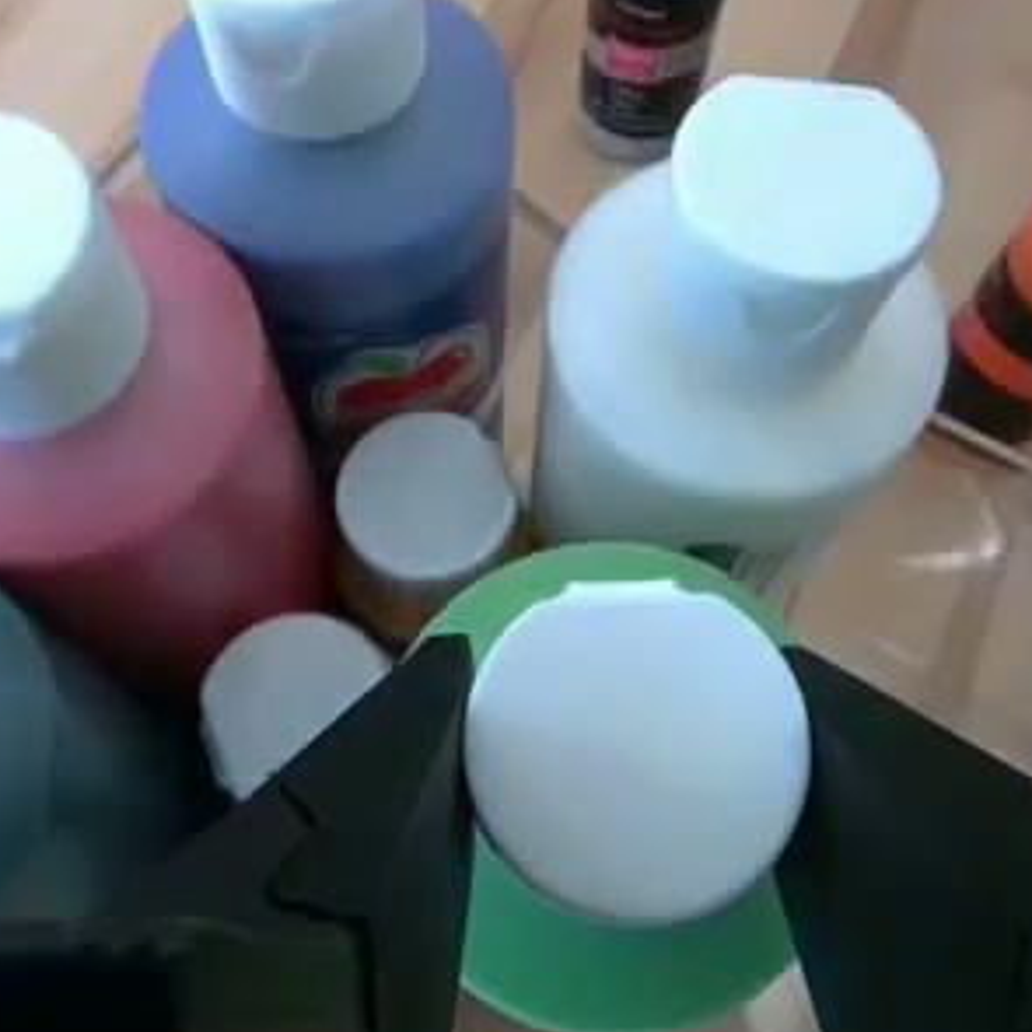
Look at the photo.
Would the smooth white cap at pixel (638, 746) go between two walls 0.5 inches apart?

No

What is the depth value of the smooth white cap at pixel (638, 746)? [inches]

Along the camera's viewing axis, the smooth white cap at pixel (638, 746) is 3.4 inches out.

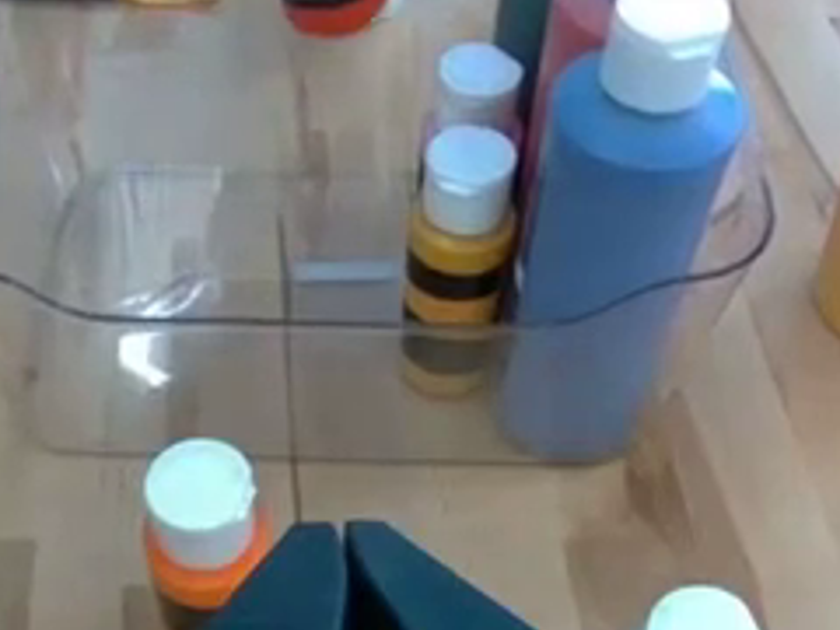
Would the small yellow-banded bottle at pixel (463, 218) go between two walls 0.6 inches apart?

No

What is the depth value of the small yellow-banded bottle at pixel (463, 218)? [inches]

Along the camera's viewing axis, the small yellow-banded bottle at pixel (463, 218) is 13.7 inches out.

